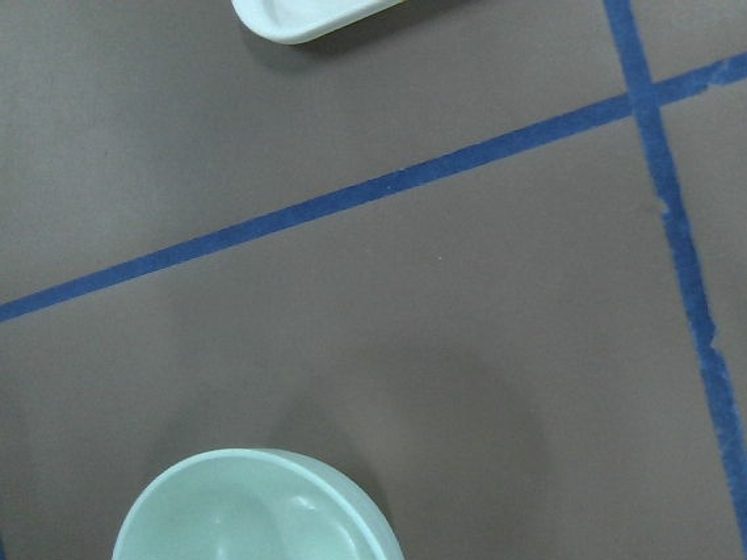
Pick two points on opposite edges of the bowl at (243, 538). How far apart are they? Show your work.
True size ~ 12.0 cm
Edge pixels: (117, 539), (395, 539)
Size in pixels = 395 - 117 = 278 px
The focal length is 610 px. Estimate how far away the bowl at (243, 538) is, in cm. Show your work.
Distance = focal length * true size / size in pixels = 610 * 12.0 / 278 = 26.3 cm
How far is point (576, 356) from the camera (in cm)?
25.7
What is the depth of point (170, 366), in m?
0.318
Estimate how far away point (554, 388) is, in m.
0.259
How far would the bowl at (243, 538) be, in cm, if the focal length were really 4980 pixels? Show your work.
Distance = focal length * true size / size in pixels = 4980 * 12.0 / 278 = 215.0 cm
